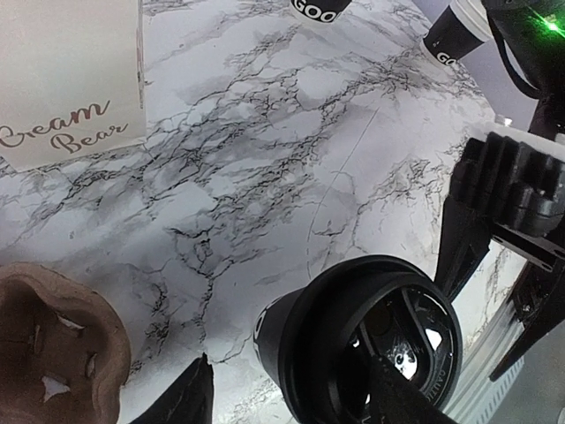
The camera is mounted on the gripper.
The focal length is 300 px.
[request] Farther one, the brown cup carrier at (53, 349) or the point at (357, 110)?
[reply] The point at (357, 110) is more distant.
